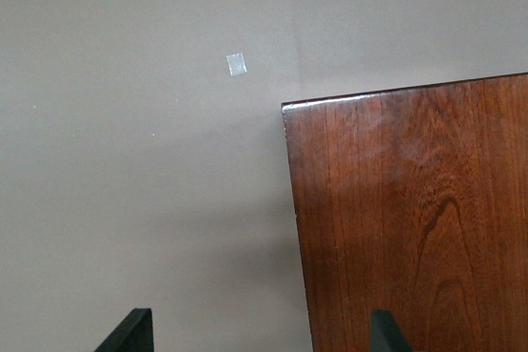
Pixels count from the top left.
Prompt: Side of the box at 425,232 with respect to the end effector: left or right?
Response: I'm going with right.

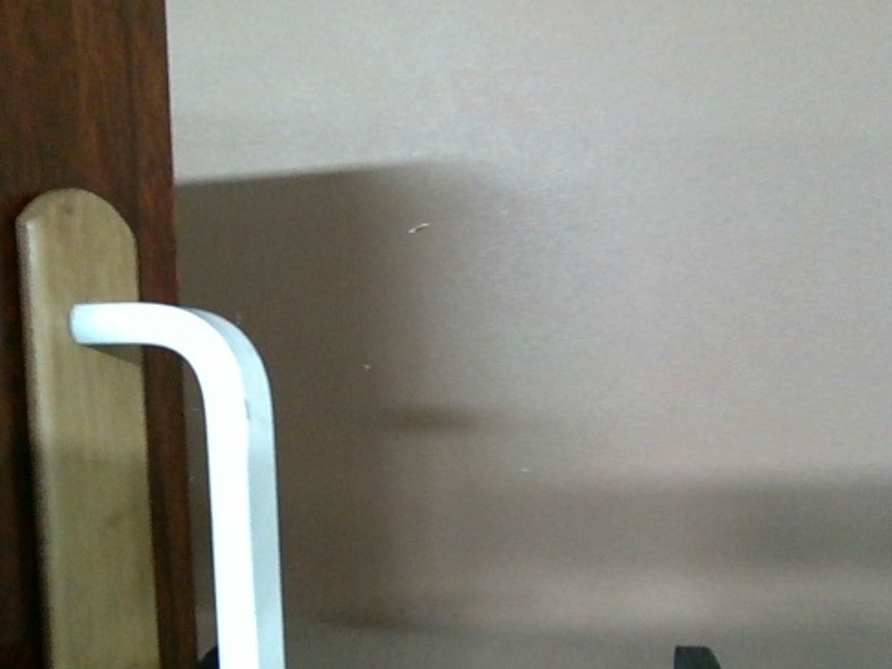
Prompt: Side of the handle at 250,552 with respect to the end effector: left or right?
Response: I'm going with left.

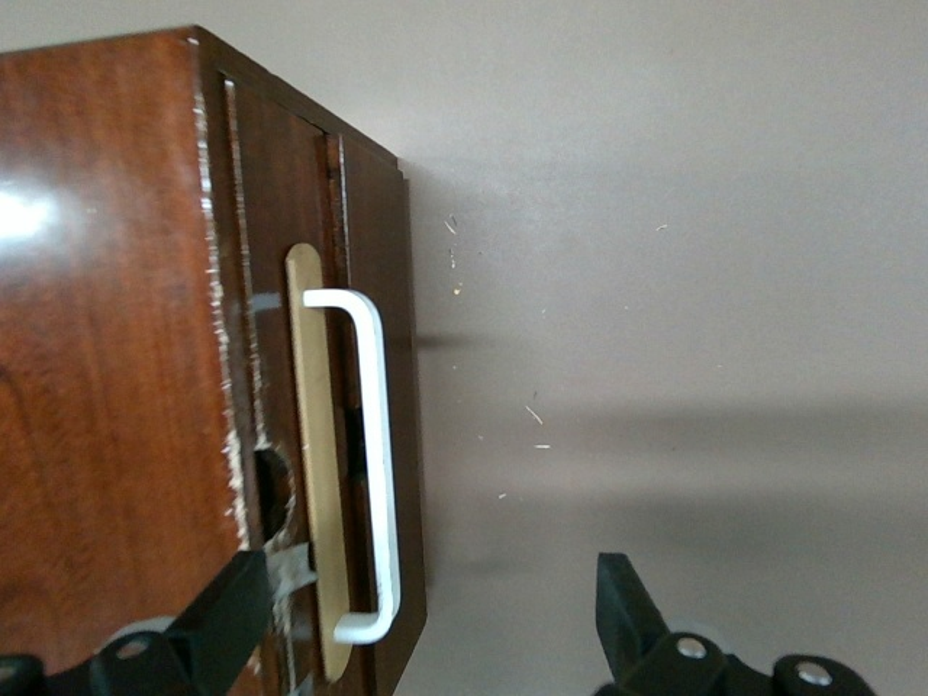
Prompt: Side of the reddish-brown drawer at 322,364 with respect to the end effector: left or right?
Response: I'm going with left.

